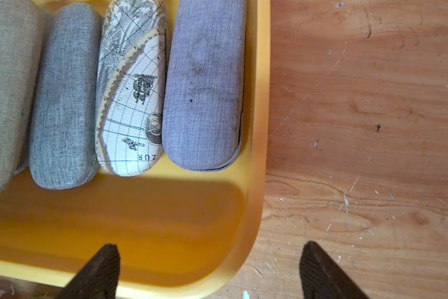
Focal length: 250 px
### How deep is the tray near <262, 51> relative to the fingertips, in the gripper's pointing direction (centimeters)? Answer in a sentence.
I'd say 8.7 cm.

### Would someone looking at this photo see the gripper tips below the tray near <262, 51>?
Yes.

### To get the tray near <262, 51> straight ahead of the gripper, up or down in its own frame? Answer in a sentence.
For pointing at the tray near <262, 51>, the required vertical shift in the gripper's own frame is up.

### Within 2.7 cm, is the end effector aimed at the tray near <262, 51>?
No.

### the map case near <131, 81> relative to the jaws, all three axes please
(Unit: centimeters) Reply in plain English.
6.6 cm to the left, 2.1 cm up and 12.8 cm forward in the gripper frame.

